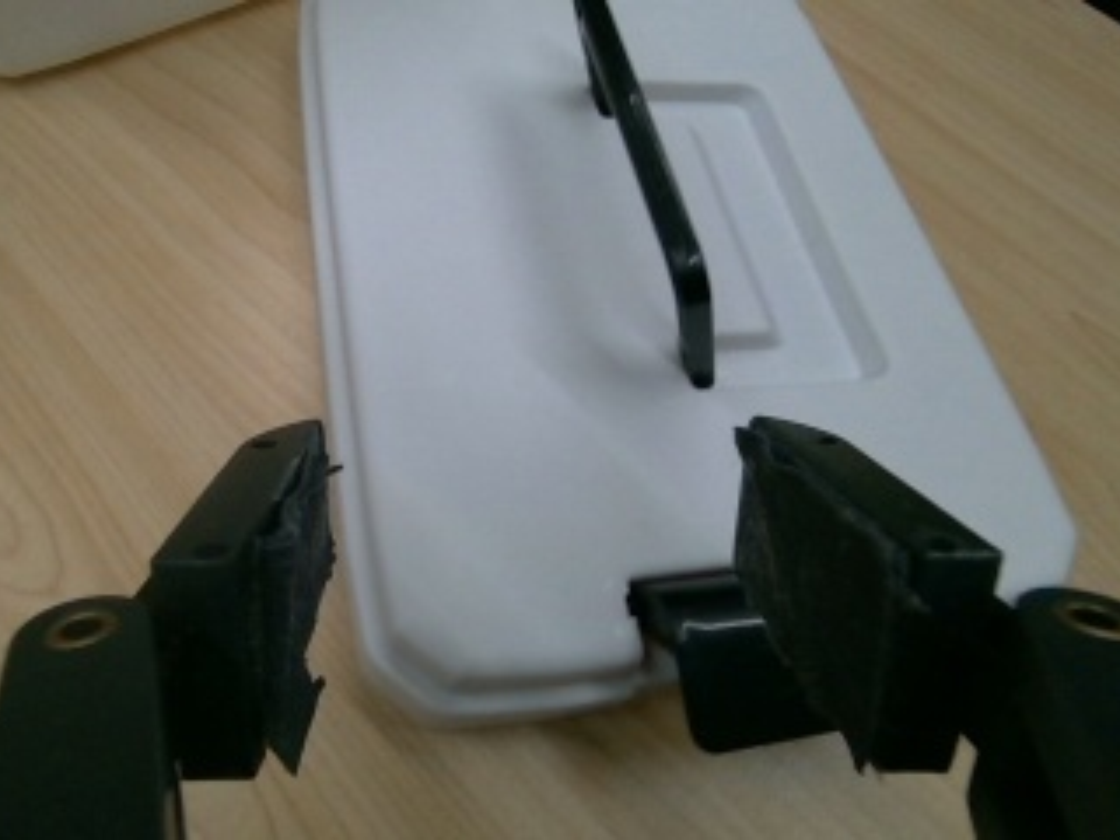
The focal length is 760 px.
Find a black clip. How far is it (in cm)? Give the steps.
Pixel: (684, 610)
Edge pixels: (687, 576), (768, 743)
Size in pixels = √((768 - 687)² + (743 - 576)²) = 186 px
Real size ≈ 3.4 cm
Distance from the camera = focal length · real size / size in pixels = 760 · 3.4 / 186 = 13.9 cm
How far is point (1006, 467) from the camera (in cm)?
19.0
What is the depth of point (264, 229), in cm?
22.3
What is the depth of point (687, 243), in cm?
15.8
